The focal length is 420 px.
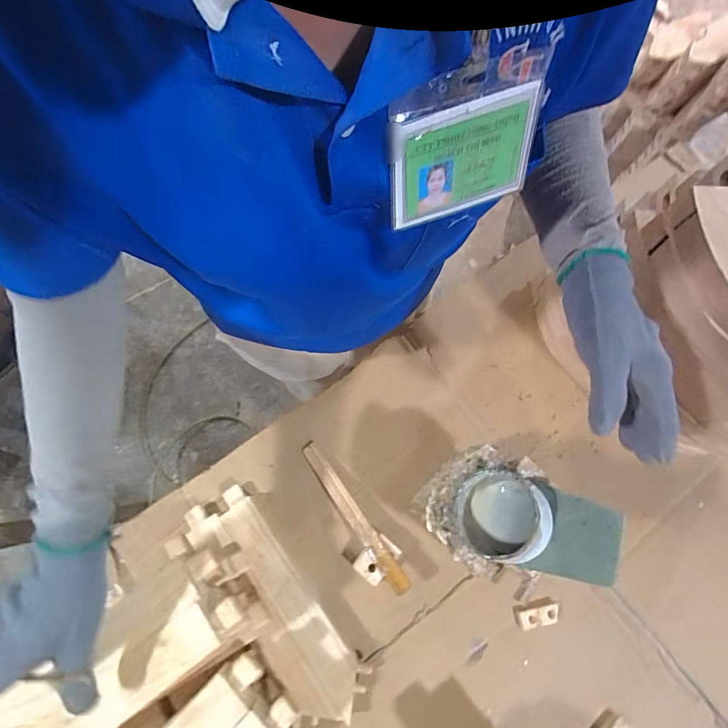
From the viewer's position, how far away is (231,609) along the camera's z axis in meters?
0.402

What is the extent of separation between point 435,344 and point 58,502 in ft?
1.599

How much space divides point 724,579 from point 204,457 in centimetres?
120.3

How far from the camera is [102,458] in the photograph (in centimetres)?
35.4

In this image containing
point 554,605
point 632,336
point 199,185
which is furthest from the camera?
point 554,605

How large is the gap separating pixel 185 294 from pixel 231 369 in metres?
0.319

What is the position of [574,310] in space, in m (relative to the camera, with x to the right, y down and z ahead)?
(0.175, -0.044, 0.351)

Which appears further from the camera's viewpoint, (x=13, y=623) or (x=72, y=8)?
(x=13, y=623)

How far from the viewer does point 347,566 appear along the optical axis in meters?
0.547

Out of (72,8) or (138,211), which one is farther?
(138,211)

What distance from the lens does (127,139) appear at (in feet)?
0.641

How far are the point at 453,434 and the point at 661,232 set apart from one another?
0.333m

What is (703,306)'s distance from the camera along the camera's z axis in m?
0.398

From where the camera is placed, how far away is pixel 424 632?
0.530 metres

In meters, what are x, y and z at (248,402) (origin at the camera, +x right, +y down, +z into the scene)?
(-0.361, 0.121, 1.323)

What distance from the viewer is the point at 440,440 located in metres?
0.588

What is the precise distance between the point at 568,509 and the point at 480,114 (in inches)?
13.82

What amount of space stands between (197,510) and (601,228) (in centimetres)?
53.8

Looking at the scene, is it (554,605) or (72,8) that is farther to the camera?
(554,605)

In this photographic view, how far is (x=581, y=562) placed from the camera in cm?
38.3

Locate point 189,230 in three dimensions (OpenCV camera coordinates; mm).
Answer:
(-100, -76, 243)

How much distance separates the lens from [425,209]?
27.3 cm

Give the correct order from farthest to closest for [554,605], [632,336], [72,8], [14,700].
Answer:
[554,605], [14,700], [632,336], [72,8]
